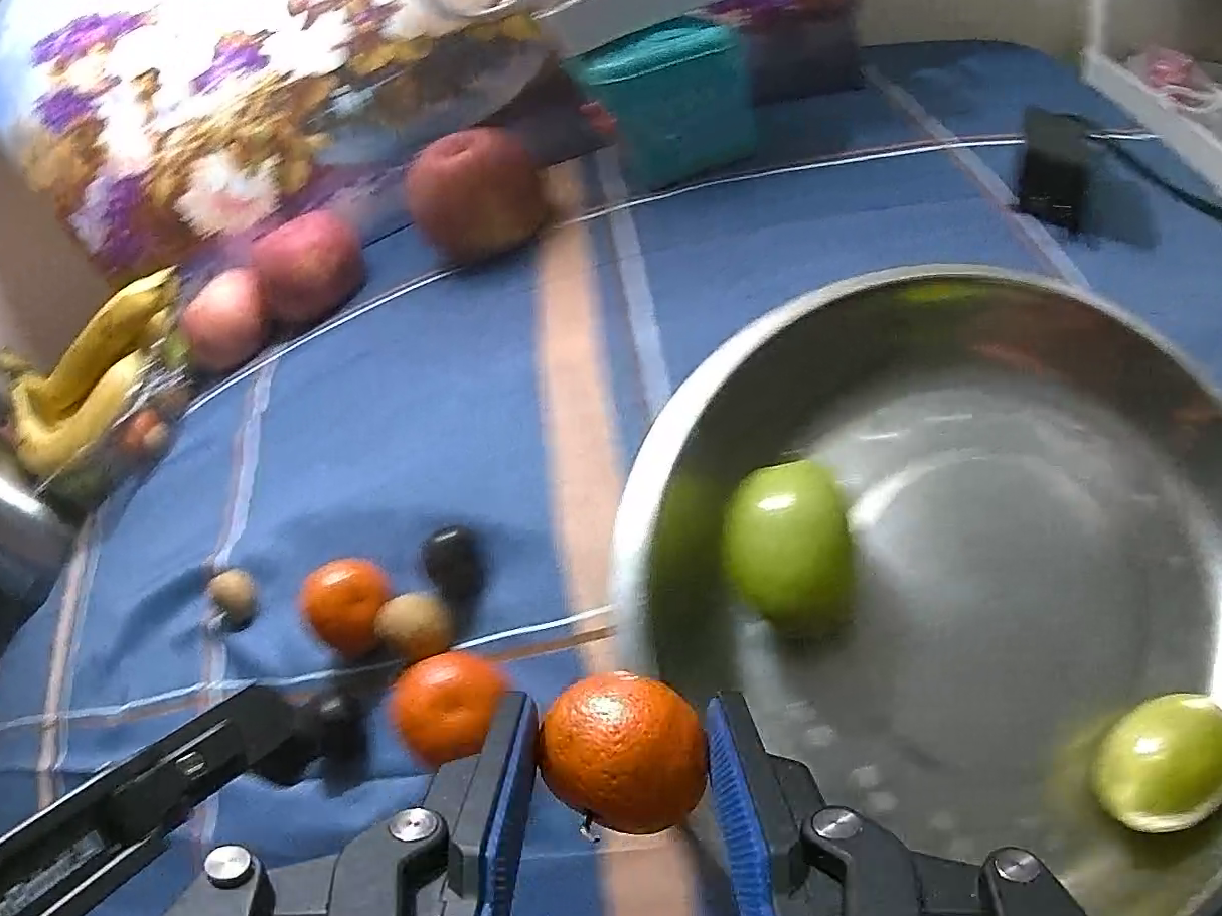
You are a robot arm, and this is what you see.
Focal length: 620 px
Before I do anything, I need to know how wide the large green fruit is. Tell me briefly. -> Approximately 3.9 centimeters.
Tell me the distance from the viewpoint to the black adapter. Tell me briefly. -> Maybe 19.1 centimeters.
What's the distance from my viewpoint to the large green fruit? Tell me briefly. -> Its depth is about 16.1 centimeters.
